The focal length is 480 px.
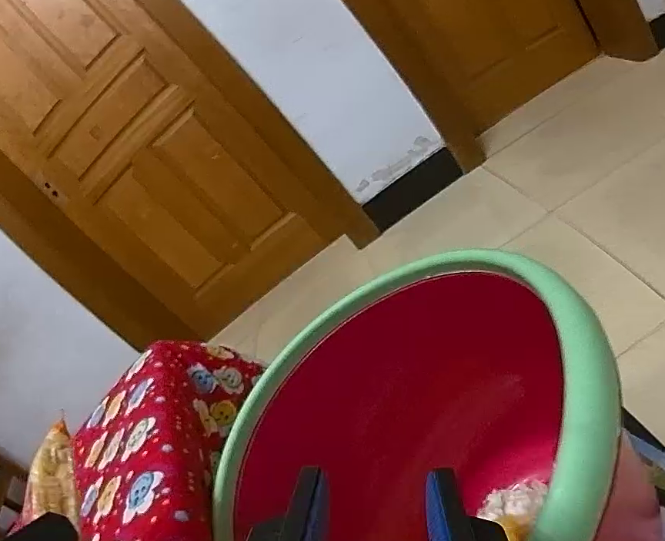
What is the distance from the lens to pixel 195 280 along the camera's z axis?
73.10 inches

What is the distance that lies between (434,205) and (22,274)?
150.0 centimetres

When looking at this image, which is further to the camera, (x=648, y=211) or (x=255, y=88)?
(x=255, y=88)

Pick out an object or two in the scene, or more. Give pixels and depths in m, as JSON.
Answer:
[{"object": "basin", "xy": [575, 415], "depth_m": 0.132}]

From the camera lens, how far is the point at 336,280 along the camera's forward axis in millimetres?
1603

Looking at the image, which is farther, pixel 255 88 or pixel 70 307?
pixel 70 307

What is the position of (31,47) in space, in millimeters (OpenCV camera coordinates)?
(-1111, -874, 1361)

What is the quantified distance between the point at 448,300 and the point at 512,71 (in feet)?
5.627

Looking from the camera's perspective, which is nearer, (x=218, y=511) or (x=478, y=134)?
(x=218, y=511)

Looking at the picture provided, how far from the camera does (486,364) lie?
1.018 feet

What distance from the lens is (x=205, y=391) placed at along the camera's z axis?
45.0cm

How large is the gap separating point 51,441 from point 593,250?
1.048 m

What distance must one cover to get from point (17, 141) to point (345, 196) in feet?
4.232

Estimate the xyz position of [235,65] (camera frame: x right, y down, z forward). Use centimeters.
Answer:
(-29.9, -63.1, 133.8)

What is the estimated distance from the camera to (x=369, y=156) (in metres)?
1.524

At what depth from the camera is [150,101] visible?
154.0 cm

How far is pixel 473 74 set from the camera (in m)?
1.650

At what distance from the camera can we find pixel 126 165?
5.331ft
